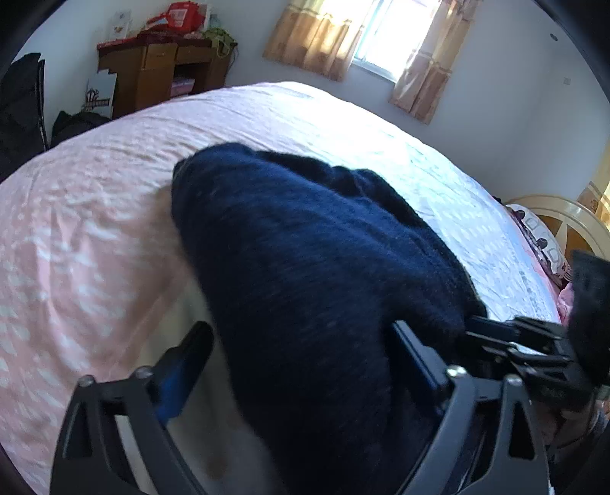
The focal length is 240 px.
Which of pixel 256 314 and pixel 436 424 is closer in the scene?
pixel 436 424

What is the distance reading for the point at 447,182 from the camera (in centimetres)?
63.5

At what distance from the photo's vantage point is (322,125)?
0.503 metres

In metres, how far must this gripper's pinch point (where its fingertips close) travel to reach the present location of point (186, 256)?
0.089

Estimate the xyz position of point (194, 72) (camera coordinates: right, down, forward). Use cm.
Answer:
(-87.7, -159.0, 135.0)

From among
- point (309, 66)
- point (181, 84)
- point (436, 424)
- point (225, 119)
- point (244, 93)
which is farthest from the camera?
point (309, 66)

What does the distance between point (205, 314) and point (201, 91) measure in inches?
86.47

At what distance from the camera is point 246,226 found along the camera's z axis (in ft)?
0.328

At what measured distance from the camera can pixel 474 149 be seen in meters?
1.549

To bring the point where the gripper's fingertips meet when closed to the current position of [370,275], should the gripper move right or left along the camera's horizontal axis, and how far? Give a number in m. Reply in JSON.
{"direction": "right", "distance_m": 0.032}

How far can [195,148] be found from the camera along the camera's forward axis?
0.255 meters

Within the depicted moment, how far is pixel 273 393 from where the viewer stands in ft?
0.244

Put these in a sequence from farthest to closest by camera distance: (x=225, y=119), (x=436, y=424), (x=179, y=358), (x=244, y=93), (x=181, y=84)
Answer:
(x=181, y=84)
(x=244, y=93)
(x=225, y=119)
(x=179, y=358)
(x=436, y=424)

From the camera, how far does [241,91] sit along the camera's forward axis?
1.796 ft

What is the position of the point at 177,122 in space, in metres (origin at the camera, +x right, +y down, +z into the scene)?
(-0.200, -0.230, 0.302)

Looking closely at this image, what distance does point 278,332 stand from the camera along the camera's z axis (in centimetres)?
7.9

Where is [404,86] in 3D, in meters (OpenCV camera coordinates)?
(0.874, -1.426, 1.368)

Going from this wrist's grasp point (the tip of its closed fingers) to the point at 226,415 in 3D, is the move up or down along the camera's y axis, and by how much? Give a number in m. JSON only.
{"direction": "down", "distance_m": 0.046}

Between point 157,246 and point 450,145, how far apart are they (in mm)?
2353

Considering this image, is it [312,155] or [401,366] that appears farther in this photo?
[312,155]

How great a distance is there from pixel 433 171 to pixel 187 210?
0.772 metres

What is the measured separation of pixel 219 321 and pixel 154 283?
0.233 ft

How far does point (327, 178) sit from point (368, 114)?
1.001 meters

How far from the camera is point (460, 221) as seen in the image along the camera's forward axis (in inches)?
17.43

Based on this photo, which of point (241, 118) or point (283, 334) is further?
point (241, 118)

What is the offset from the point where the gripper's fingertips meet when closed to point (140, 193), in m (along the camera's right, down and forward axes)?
(-0.147, -0.097, 0.046)
